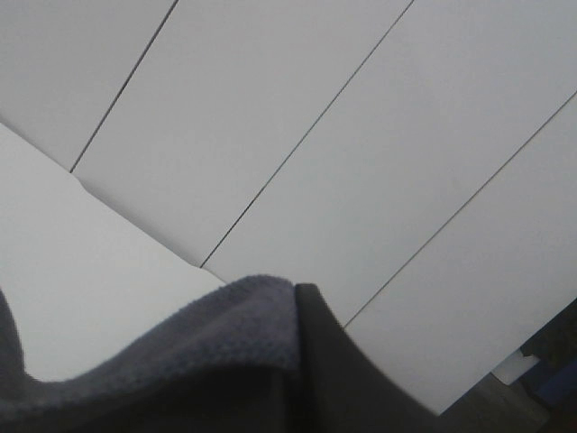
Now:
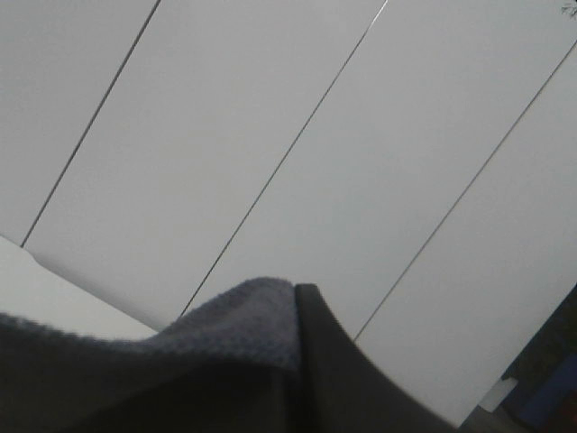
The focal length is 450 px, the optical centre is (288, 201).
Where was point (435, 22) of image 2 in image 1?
out of view
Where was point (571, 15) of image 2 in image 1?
out of view
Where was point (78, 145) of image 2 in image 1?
[127, 80]
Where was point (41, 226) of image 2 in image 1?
[89, 155]
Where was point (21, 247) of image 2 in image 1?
[70, 173]
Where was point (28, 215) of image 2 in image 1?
[78, 143]
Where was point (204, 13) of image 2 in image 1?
out of view
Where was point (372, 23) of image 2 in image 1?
out of view
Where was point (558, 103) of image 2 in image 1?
out of view
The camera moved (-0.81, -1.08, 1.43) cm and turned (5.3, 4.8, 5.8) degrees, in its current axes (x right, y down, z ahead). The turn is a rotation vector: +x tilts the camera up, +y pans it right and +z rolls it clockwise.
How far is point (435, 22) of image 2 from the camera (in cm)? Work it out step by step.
Match in image 1: out of view, so can't triangulate
Depth ≈ 64.7 cm
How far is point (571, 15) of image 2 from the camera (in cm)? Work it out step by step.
Match in image 1: out of view, so can't triangulate
Depth ≈ 64.9 cm
